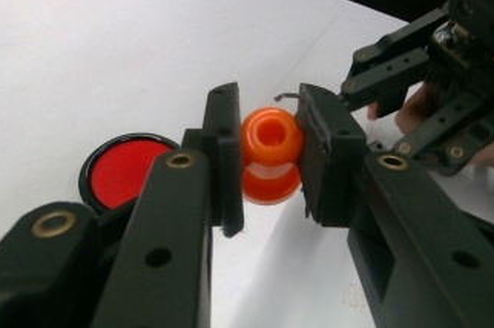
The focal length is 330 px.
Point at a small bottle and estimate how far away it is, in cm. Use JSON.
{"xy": [270, 132], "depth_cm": 10.4}
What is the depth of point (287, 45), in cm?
35.8
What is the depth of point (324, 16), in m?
0.417
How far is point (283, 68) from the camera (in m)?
0.328
